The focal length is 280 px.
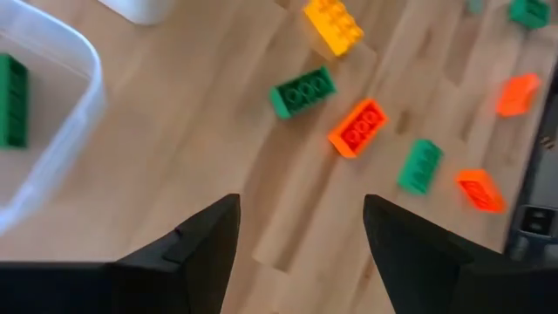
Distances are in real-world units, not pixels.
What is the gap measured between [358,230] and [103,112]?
287 mm

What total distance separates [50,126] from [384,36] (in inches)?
14.38

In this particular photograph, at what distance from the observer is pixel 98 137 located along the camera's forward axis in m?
0.24

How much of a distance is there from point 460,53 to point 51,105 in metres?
0.49

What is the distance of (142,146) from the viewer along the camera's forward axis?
0.818ft

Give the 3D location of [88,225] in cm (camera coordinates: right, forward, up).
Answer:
(-15.9, 23.2, -5.4)

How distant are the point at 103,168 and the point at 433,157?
359 mm

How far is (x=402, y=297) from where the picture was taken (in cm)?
8.2

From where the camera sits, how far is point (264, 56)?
0.29 metres

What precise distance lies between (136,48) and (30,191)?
14.4 cm

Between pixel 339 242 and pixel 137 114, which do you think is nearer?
pixel 137 114

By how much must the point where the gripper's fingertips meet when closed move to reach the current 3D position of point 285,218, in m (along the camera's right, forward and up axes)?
(-0.005, 0.188, -0.043)

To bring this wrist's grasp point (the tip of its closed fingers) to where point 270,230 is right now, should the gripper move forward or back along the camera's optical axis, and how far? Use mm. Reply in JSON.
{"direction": "forward", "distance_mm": 181}

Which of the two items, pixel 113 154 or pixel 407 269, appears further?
pixel 113 154

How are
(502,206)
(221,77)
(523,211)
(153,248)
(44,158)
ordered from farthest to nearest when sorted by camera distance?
(523,211) → (502,206) → (221,77) → (44,158) → (153,248)

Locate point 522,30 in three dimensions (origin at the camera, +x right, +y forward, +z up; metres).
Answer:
(0.400, 0.463, 0.214)

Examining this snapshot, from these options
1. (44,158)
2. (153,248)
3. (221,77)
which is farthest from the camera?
(221,77)

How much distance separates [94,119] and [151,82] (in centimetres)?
5.7

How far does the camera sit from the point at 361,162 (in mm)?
335

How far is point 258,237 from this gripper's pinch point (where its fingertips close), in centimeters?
18.9

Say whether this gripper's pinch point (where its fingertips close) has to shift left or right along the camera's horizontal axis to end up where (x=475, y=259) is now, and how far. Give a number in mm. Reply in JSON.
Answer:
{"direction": "right", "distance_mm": 33}

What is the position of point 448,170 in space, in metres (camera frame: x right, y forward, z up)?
(0.232, 0.389, -0.015)

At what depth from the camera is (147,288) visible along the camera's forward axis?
0.04 m

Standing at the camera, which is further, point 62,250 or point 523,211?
point 523,211

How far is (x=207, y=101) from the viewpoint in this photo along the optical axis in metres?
0.27

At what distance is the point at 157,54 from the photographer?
25.6cm

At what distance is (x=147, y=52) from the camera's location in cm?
25.3
